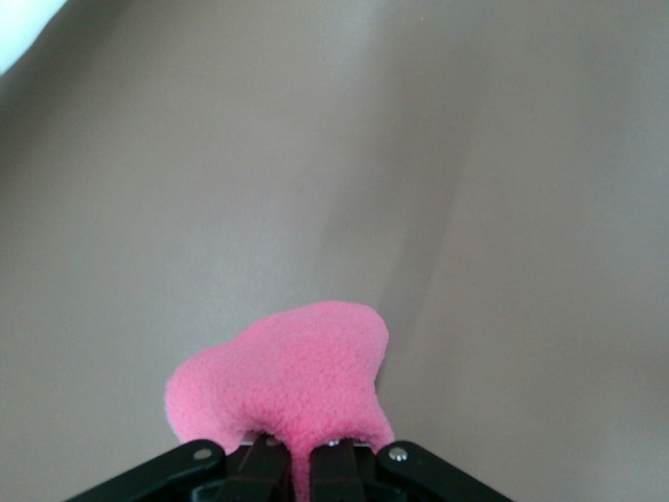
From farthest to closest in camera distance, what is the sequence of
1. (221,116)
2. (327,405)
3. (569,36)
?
(569,36) > (221,116) > (327,405)

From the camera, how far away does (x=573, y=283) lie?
463 millimetres

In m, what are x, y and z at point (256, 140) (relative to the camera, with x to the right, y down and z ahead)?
(-0.093, -0.132, 0.465)

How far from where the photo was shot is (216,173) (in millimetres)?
447

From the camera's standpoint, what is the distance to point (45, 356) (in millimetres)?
373

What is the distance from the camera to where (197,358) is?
172mm

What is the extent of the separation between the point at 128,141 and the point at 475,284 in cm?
41.5

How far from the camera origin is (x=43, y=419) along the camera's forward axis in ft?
1.177

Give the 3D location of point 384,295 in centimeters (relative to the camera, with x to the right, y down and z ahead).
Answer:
(4.9, 4.2, 43.2)

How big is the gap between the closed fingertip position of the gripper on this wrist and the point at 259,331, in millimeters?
42

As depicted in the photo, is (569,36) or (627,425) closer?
(627,425)

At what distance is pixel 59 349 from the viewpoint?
376 mm

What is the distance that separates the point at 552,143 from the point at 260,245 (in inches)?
15.40

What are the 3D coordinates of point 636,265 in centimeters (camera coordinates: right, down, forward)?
(35.8, 1.1, 48.1)

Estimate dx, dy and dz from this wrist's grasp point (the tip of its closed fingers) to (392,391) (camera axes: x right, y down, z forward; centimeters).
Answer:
(6.5, 7.4, 24.0)

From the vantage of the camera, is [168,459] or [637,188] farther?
[637,188]

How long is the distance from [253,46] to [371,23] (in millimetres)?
162

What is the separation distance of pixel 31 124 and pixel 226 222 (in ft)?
0.782

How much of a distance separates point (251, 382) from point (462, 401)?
320mm

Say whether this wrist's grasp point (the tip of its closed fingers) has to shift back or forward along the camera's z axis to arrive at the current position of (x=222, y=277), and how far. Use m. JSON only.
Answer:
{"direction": "forward", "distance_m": 0.251}

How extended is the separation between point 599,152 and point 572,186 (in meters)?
0.071

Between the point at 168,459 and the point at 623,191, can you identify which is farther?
the point at 623,191

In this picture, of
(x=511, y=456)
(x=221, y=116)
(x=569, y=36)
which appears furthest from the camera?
(x=569, y=36)

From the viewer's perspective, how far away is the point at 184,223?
1.399ft

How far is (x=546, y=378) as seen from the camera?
16.83 inches

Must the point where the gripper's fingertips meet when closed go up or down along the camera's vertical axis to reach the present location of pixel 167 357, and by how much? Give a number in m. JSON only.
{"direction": "down", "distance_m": 0.035}

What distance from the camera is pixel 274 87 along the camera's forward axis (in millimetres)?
489
